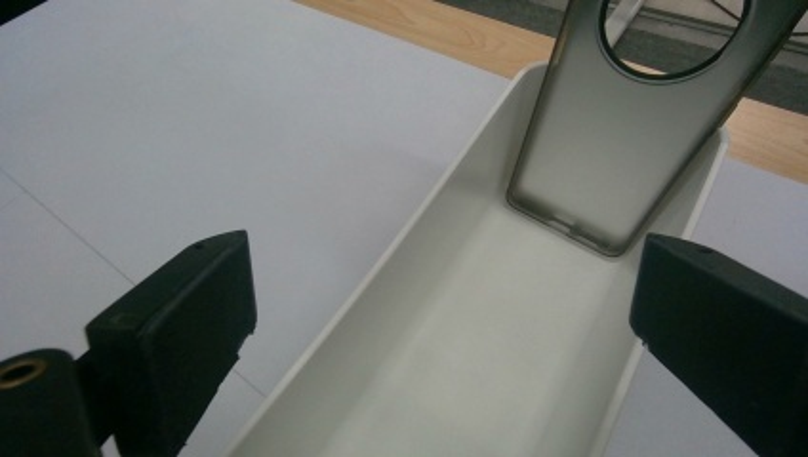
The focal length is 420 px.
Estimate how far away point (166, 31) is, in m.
0.421
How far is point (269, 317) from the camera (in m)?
0.252
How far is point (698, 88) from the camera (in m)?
0.176
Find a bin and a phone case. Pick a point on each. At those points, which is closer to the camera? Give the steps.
Bin: pixel (401, 250), depth ≈ 17.1 cm
Phone case: pixel (612, 143), depth ≈ 21.3 cm
Depths: 17.1 < 21.3
Answer: bin
